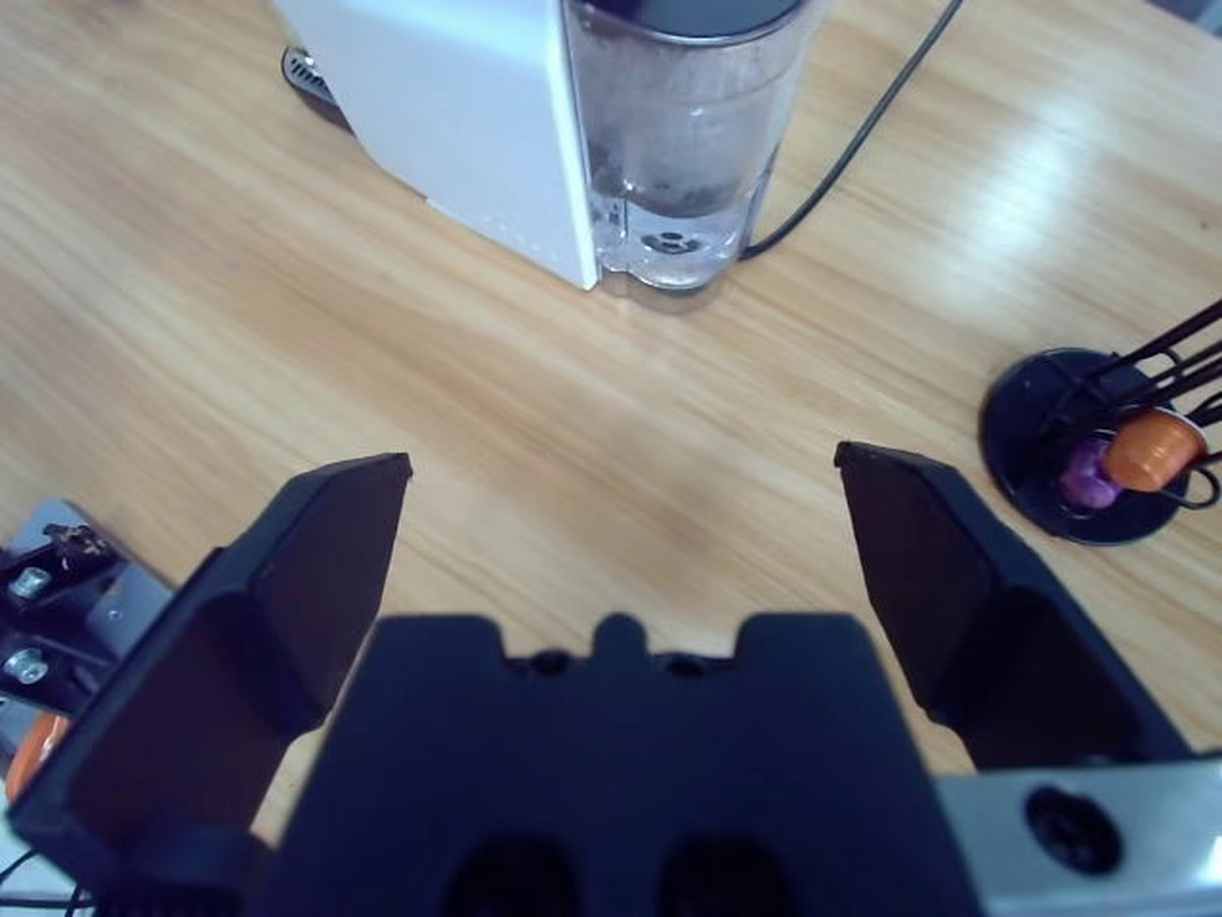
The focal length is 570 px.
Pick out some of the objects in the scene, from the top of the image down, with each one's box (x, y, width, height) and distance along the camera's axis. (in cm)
1. white coffee machine: [277, 0, 552, 296], 22.2 cm
2. orange coffee capsule: [1102, 409, 105, 84], 23.5 cm

